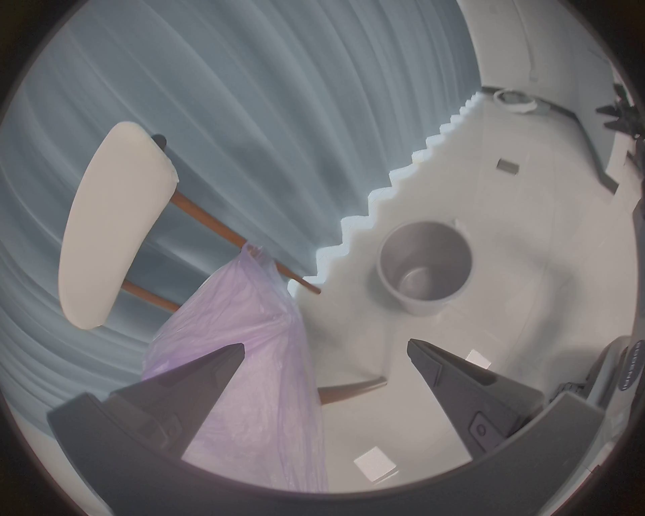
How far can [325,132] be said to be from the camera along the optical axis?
467mm

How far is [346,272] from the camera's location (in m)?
0.72

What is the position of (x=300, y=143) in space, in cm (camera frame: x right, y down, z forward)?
(-7.4, -39.1, 52.1)

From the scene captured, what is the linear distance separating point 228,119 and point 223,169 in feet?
0.43

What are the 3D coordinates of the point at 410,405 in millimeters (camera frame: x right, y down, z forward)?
(256, 427, 374)

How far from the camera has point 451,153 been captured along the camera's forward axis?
75.0 centimetres

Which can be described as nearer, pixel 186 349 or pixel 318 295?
pixel 186 349

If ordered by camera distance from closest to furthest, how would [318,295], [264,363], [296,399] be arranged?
[296,399], [264,363], [318,295]

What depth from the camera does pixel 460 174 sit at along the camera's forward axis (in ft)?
2.17

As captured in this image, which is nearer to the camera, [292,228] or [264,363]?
[264,363]

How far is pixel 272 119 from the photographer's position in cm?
41.8

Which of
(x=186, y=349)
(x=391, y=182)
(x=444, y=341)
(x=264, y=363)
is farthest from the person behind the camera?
(x=391, y=182)

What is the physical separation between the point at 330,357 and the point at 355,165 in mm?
764

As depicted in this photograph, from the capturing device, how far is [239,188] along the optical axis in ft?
1.43

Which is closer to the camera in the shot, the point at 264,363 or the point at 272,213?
the point at 264,363

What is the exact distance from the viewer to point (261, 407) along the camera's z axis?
0.467ft

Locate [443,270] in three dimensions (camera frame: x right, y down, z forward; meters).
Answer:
(0.398, 0.040, 0.495)

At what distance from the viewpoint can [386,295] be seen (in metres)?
0.59

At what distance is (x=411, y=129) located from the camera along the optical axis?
0.72m

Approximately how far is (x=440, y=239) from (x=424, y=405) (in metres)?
0.48

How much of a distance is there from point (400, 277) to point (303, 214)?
41.8 cm

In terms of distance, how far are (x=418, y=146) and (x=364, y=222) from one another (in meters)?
0.57

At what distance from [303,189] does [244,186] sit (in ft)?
0.58
